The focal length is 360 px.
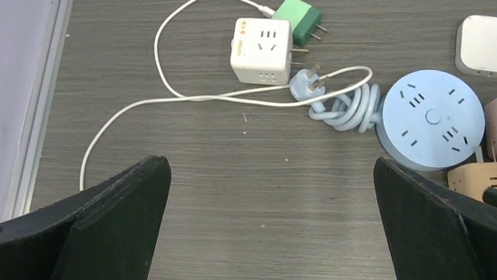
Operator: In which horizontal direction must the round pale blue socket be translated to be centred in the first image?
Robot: left
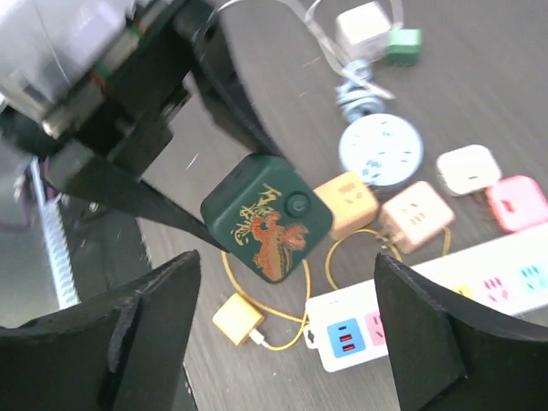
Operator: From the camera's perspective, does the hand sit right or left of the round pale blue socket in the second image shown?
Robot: left
